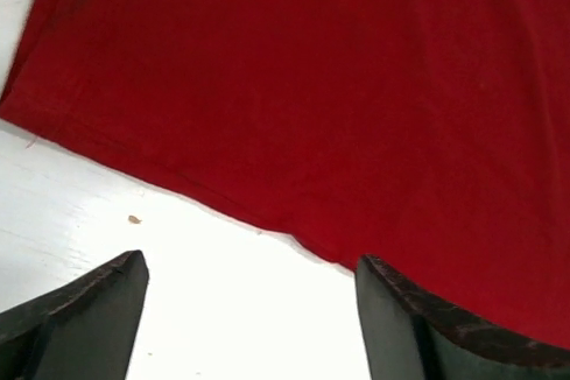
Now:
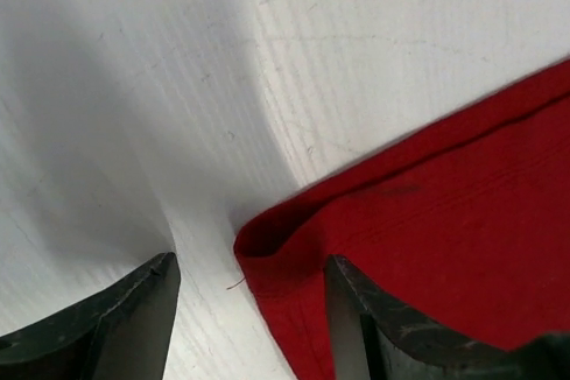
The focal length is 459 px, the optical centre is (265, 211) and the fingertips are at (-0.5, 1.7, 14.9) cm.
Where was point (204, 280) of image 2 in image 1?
[1, 148]
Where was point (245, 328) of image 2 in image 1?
[82, 173]
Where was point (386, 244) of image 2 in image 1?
[114, 46]
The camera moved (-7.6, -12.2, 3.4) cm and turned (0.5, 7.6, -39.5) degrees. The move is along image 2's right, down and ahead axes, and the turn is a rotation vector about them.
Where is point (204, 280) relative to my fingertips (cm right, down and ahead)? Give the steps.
Same point in image 1: (1, 148)
Lens distortion: small
Without the rotation = (1, 148) rotated by (-0.5, -7.6, 39.5) degrees = (30, -39)
Shift in y = -39 - 280 = -319 px
Pixels from centre = -39 - 211 = -250 px
Depth = (focal length * move down - pixels from centre * move ahead) / shift = (459 * (-12.2) - (-250) * 3.4) / (-319) = (-5599.8 - (-850)) / (-319) = -4749.8 / (-319) = 14.9 cm
Right of the camera = (x - centre x) * depth / focal length = (204 - 265) * 14.9 / 459 = -2.0 cm
Down from the camera = (y - centre y) * depth / focal length = (280 - 211) * 14.9 / 459 = 2.2 cm
From the fingertips = (right, down, depth) - fingertips = (-2.0, 2.2, 14.9) - (-0.5, 1.7, 14.9) = (-1.5, 0.5, 0.0) cm
Between the fingers? yes
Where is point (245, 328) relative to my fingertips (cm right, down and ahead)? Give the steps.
Same point in image 1: (82, 173)
Lens distortion: small
Without the rotation = (82, 173) rotated by (-0.5, -7.6, 39.5) degrees = (83, 40)
Shift in y = 40 - 328 = -288 px
Pixels from centre = 40 - 211 = -171 px
Depth = (focal length * move down - pixels from centre * move ahead) / shift = (459 * (-12.2) - (-171) * 3.4) / (-288) = (-5599.8 - (-581.4)) / (-288) = -5018.4 / (-288) = 17.4 cm
Right of the camera = (x - centre x) * depth / focal length = (245 - 265) * 17.4 / 459 = -0.8 cm
Down from the camera = (y - centre y) * depth / focal length = (328 - 211) * 17.4 / 459 = 4.4 cm
From the fingertips = (right, down, depth) - fingertips = (-0.8, 4.4, 17.4) - (-0.5, 1.7, 14.9) = (-0.3, 2.7, 2.5) cm
Between the fingers? no
